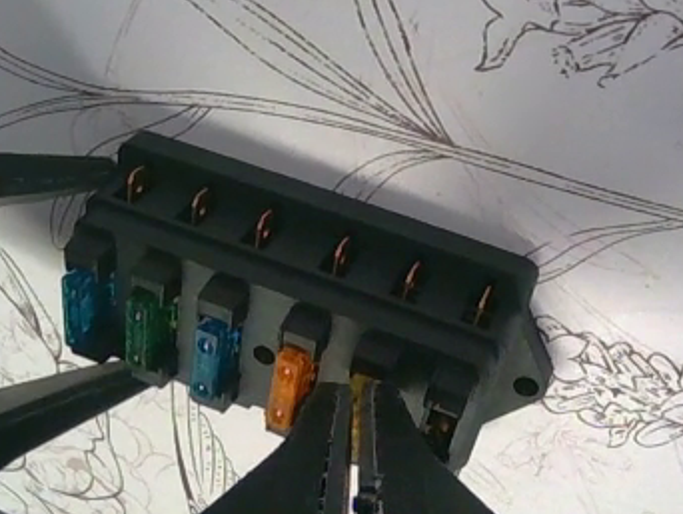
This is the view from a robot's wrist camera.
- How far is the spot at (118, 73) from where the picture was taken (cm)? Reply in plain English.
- The distance from the camera to the spot at (118, 73) is 17.3 cm.
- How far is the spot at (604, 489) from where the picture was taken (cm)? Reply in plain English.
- The distance from the camera to the spot at (604, 489) is 18.4 cm.
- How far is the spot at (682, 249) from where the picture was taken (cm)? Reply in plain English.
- The distance from the camera to the spot at (682, 249) is 14.7 cm.
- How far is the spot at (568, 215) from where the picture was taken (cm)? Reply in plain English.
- The distance from the camera to the spot at (568, 215) is 15.3 cm.
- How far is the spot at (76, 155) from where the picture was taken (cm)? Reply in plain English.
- The distance from the camera to the spot at (76, 155) is 18.9 cm.
